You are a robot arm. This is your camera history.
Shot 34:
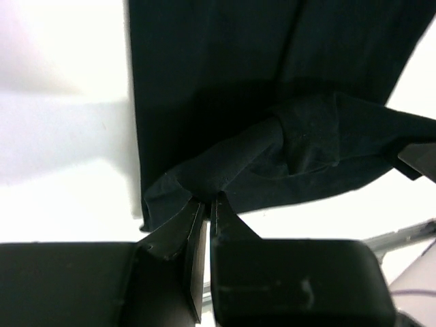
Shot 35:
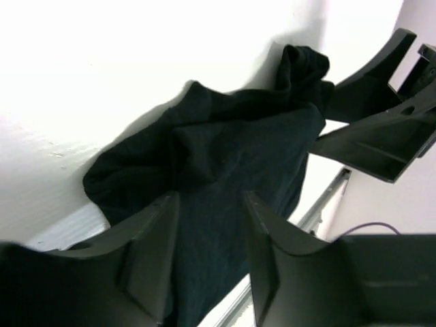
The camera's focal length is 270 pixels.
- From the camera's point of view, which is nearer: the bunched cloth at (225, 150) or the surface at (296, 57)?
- The bunched cloth at (225, 150).
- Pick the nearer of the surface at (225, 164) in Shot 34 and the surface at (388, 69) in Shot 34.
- The surface at (225, 164) in Shot 34.
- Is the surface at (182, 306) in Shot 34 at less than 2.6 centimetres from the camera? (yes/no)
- No.
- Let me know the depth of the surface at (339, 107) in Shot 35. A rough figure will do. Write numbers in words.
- Twenty-eight centimetres.
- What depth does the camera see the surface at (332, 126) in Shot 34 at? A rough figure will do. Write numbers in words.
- Nineteen centimetres.
